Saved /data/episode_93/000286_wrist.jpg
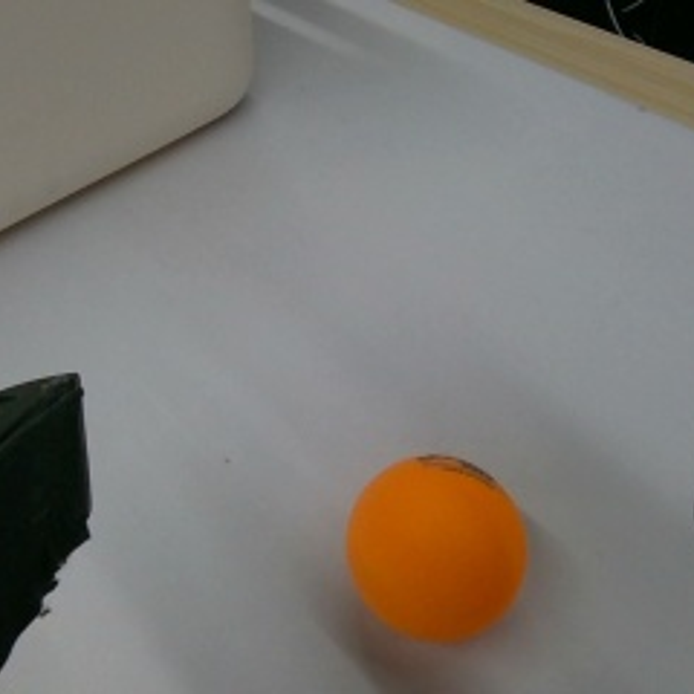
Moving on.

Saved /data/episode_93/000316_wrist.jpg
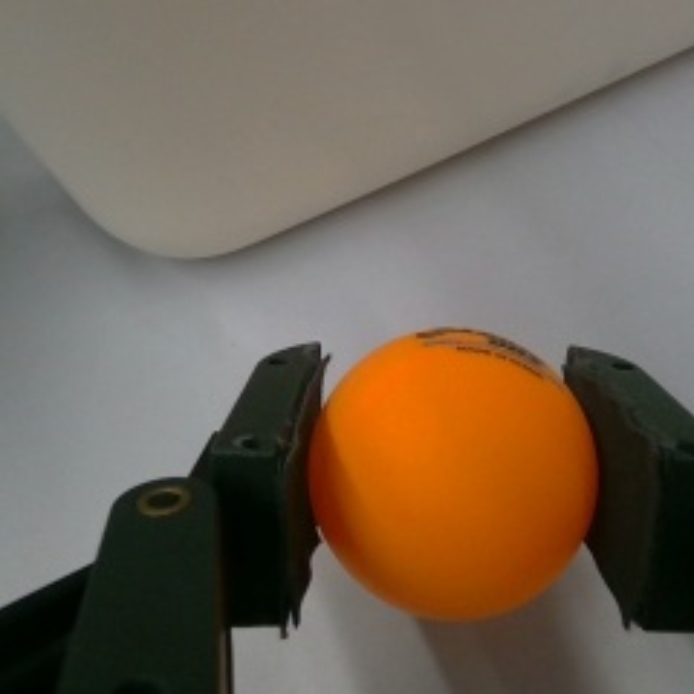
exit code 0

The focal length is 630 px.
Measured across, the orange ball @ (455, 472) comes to 3.3 centimeters.
